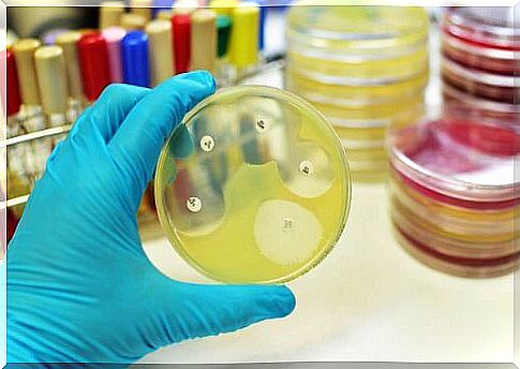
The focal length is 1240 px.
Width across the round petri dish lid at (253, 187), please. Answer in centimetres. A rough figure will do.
I'd say 10 centimetres.

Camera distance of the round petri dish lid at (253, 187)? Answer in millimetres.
Roughly 620 millimetres.

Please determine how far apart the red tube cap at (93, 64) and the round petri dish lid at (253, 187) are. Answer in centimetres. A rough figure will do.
Roughly 13 centimetres in a straight line.

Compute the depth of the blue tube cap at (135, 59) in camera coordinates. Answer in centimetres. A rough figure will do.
Close to 68 centimetres.

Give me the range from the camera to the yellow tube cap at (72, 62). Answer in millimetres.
About 682 millimetres from the camera.

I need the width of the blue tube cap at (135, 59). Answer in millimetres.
The blue tube cap at (135, 59): about 14 millimetres.

